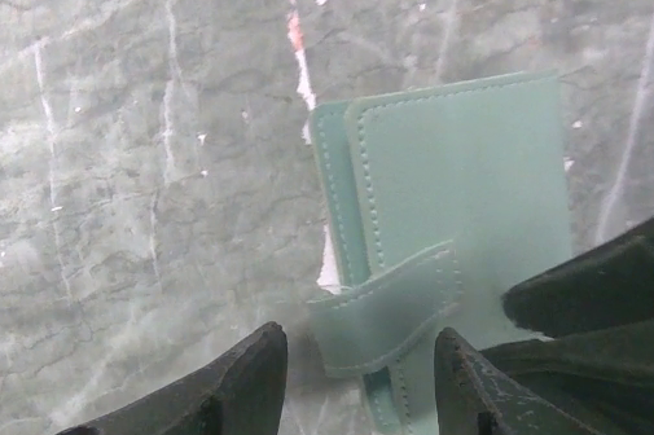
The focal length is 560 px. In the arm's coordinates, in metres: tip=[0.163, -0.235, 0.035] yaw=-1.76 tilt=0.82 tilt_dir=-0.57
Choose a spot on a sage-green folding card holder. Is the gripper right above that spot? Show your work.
Sage-green folding card holder: at (438, 157)
Going straight down, the gripper lands at: (357, 335)
Gap right in the picture ≈ 0.025 m
Gap up in the picture ≈ 0.049 m
Picture right, in the arm's axes = (cos(yaw), sin(yaw)) = (cos(-1.76), sin(-1.76)) = (-0.188, -0.982)
Picture up, in the arm's axes = (-sin(yaw), cos(yaw)) = (0.982, -0.188)
Move = gap right × picture right + gap up × picture up = 0.025 × (-0.188, -0.982) + 0.049 × (0.982, -0.188) = (0.043, -0.034) m
Target = tip + move = (0.163, -0.235) + (0.043, -0.034) = (0.206, -0.269) m
Distance to move = √(0.043² + (-0.034)²) = 0.055 m
Lined up (within 0.02 m)? 0.055 ≥ 0.02, so no
